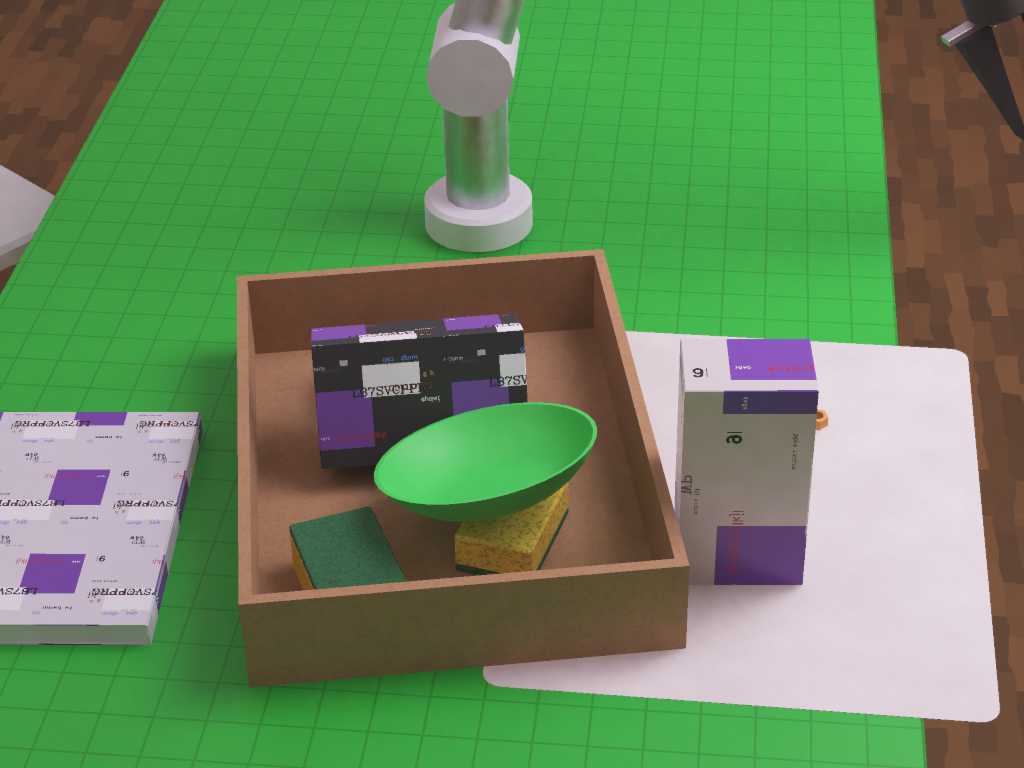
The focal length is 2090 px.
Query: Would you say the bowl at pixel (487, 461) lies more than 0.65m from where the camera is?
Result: Yes.
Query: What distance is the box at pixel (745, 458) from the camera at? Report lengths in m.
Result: About 1.43m.
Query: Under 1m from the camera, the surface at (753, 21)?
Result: No.
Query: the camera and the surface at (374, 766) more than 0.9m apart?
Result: Yes.
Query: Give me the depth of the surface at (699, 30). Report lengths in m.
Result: About 2.21m.
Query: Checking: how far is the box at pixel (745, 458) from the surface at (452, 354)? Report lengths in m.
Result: About 0.25m.
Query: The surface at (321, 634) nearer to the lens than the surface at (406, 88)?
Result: Yes.
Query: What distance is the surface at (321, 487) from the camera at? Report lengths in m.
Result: About 1.59m.
